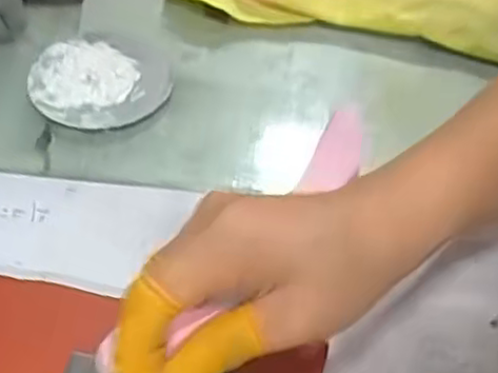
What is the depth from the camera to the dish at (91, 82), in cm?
44.4
